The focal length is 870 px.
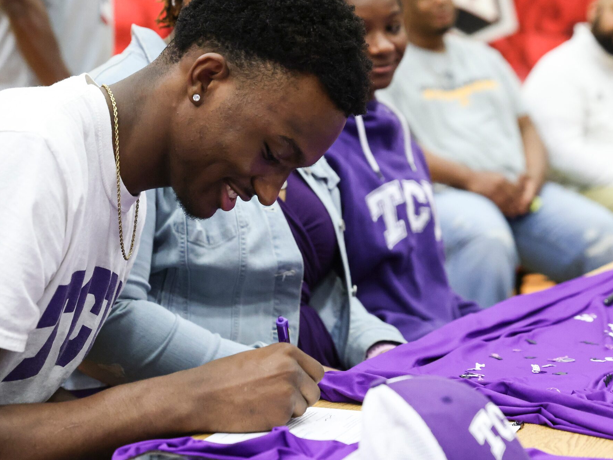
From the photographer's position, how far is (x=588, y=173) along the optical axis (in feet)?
12.2

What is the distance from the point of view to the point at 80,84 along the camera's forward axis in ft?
3.83

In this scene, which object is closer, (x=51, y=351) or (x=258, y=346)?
(x=51, y=351)

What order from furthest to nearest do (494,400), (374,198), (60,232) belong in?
(374,198), (494,400), (60,232)

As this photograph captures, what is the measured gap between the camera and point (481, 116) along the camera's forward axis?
348 cm

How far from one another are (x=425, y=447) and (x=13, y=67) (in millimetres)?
2265

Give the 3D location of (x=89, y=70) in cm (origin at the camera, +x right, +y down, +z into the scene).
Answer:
(-70, -51, 279)

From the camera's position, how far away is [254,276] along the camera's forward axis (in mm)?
1599

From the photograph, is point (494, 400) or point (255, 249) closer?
point (494, 400)

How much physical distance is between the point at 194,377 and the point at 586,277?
4.35 ft

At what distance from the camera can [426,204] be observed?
2.19 m

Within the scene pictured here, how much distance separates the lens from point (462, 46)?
362 centimetres

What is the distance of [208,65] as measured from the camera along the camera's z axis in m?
1.12

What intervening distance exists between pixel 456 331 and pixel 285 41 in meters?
0.79

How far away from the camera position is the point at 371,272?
206 cm

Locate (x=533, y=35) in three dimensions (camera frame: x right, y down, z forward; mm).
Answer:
(1616, -1380, 6107)

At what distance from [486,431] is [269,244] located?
2.56 feet

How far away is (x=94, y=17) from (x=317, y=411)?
6.55 feet

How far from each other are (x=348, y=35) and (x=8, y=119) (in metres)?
0.45

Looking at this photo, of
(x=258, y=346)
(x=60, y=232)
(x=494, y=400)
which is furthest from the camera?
(x=258, y=346)

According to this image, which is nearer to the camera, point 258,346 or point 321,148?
point 321,148

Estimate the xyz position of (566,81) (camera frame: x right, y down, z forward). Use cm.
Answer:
(116, -66, 384)

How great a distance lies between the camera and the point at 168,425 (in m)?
1.11
